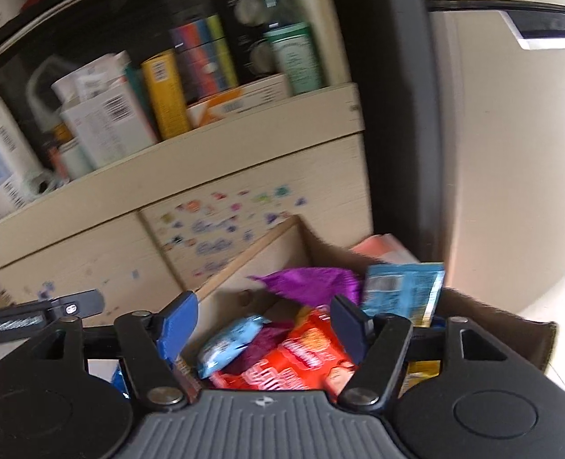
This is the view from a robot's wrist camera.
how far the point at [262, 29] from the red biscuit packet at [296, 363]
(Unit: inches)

14.1 inches

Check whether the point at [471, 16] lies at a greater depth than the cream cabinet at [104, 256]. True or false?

false

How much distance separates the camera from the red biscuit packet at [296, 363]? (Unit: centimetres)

22.6 centimetres

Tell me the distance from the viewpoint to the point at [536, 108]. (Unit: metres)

0.269 metres

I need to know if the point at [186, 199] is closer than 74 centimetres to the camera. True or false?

true

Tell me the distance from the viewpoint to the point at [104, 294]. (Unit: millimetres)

392 millimetres

